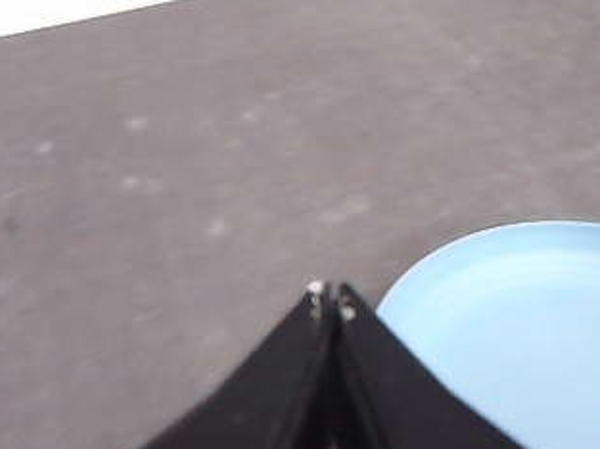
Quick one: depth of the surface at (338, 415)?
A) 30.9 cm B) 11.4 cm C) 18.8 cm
B)
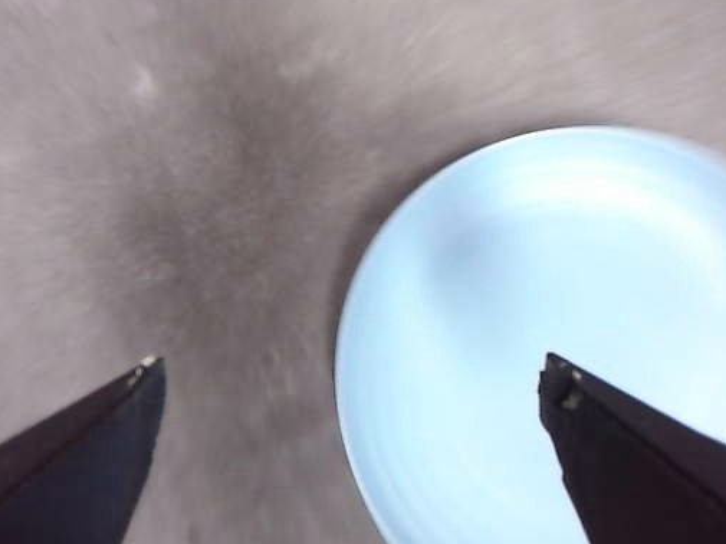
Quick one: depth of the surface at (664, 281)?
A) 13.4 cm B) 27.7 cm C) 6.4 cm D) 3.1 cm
B)
